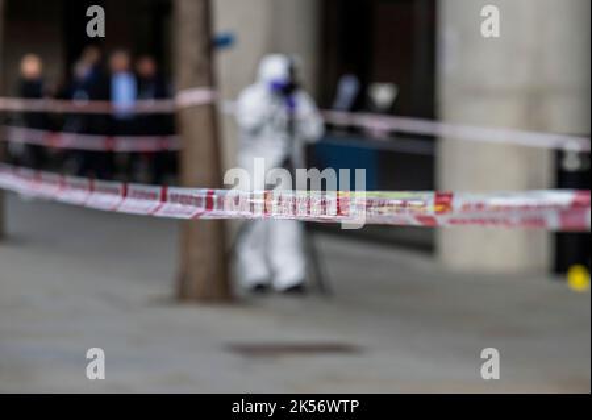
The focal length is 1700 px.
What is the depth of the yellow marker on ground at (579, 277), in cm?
1375.0
